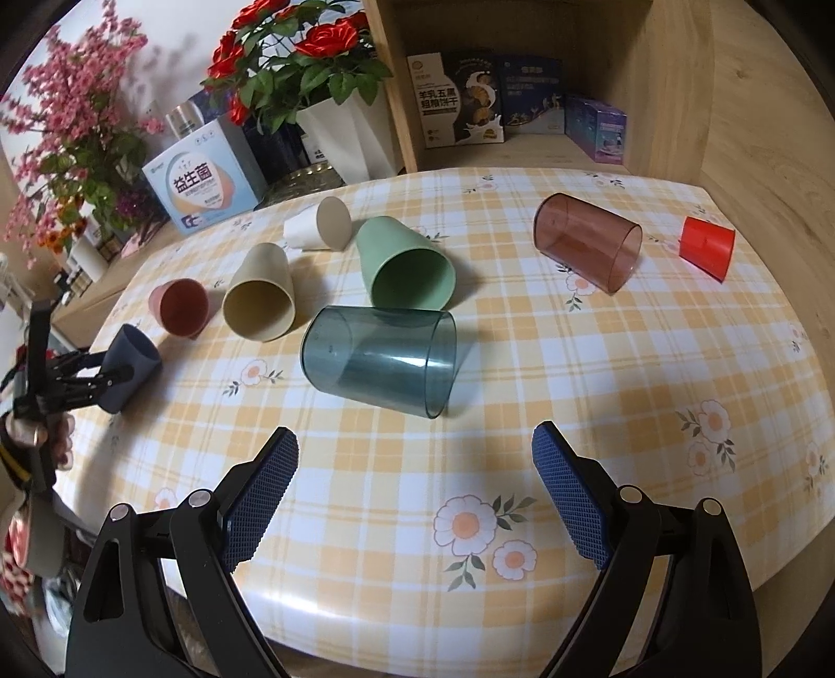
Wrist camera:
What depth would a depth sensor at the camera report for the red cup at x=178, y=304? Round it.

12 inches.

What's the z-distance of the green cup at x=407, y=271 from the camera? Round it.

11 inches.

teleop here, will the teal cup at x=392, y=359 fit between the pads at 2 inches open? Return a boolean.

False

